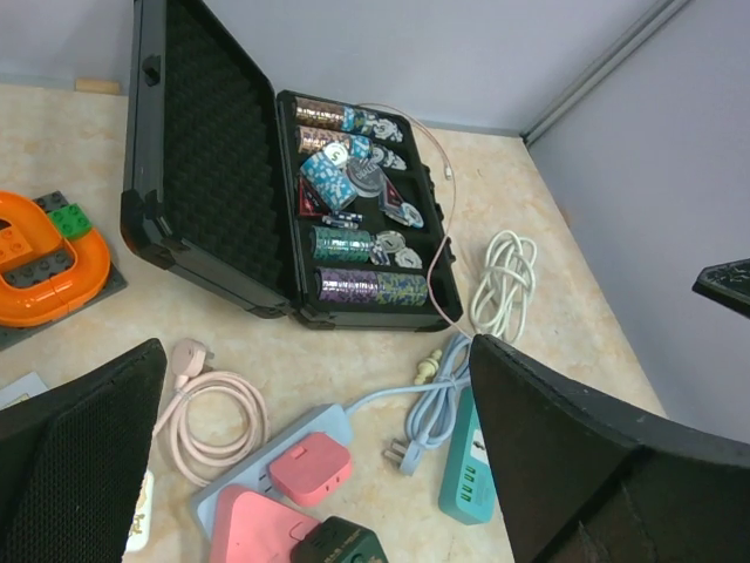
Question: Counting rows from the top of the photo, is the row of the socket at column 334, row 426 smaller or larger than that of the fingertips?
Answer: The row number is larger for the socket at column 334, row 426.

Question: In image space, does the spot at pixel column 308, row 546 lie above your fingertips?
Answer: No.

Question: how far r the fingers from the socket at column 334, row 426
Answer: Something like 0.387 metres.

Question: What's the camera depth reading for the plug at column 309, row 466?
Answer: Close to 0.448 metres.

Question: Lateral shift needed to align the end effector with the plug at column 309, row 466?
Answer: 0.009 metres left.

